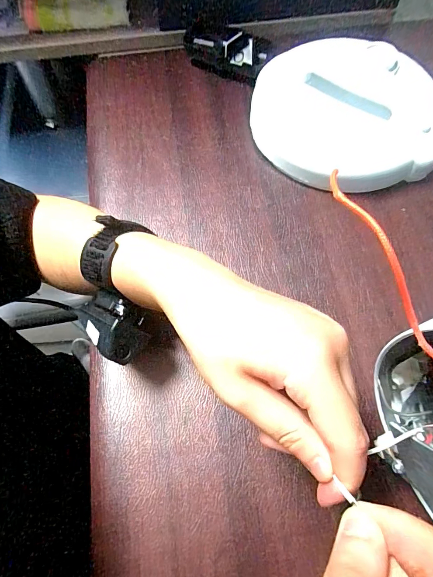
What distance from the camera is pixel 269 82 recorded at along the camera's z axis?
0.412m

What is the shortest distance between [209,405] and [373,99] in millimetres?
366

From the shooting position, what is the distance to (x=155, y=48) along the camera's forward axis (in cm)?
47.6

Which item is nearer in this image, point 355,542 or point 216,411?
point 355,542

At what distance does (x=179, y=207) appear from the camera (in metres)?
0.371

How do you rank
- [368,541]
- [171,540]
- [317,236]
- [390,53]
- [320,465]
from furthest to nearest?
[390,53], [317,236], [171,540], [320,465], [368,541]

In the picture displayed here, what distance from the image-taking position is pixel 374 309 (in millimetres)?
321

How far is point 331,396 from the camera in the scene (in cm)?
14.2

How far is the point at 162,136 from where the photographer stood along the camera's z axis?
1.367ft

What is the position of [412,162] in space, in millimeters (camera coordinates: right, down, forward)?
(198, -126, 360)

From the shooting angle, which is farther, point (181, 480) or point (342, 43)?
point (342, 43)

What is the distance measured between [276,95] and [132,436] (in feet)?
1.270

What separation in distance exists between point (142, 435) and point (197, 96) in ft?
1.307

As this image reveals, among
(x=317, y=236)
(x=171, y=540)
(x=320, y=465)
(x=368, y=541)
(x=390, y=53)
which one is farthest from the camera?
(x=390, y=53)

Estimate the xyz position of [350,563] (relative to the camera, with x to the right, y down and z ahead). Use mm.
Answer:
(49, 101, 120)

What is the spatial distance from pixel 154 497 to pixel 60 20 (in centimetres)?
57.4

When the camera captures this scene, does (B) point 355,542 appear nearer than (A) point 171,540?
Yes

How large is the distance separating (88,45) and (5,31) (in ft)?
0.357

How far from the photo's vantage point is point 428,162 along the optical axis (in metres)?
0.365

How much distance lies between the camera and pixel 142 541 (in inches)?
9.51

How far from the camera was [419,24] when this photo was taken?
0.514 metres

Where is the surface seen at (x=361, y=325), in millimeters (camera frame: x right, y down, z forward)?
(132, 35, 314)

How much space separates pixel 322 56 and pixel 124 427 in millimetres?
454
